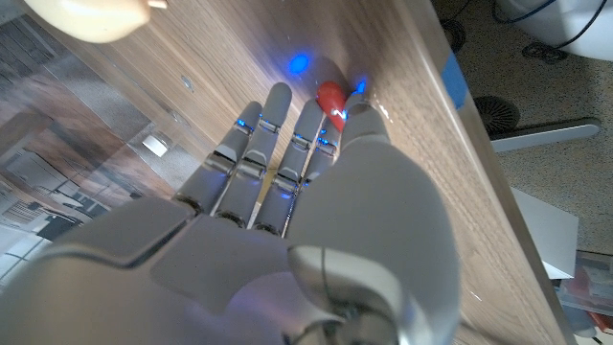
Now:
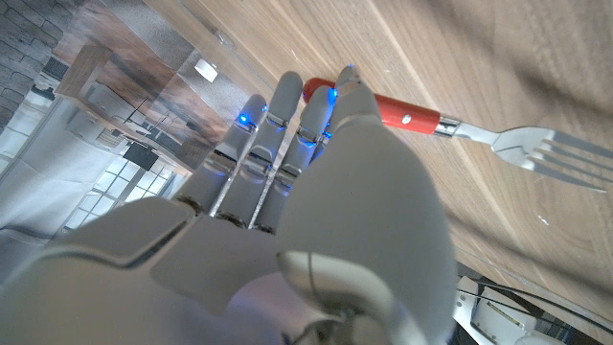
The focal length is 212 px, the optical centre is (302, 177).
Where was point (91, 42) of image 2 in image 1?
[29, 110]
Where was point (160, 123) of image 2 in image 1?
[97, 194]
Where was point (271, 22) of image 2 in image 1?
[219, 112]
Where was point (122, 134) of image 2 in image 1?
[42, 207]
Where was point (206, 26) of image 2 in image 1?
[161, 106]
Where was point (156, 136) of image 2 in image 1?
[89, 208]
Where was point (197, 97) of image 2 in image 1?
[147, 167]
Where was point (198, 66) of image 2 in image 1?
[147, 142]
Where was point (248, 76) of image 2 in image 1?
[203, 150]
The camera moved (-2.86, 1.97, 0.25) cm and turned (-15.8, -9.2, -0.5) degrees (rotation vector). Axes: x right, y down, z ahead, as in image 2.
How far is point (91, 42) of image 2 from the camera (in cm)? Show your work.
Match in image 1: (29, 110)
Lens distortion: small, but non-square pixels can throw off triangulation
Depth ≈ 55.5 cm
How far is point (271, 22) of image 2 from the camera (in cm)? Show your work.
Match in image 1: (219, 112)
Lens distortion: small, but non-square pixels can throw off triangulation
Depth ≈ 27.0 cm
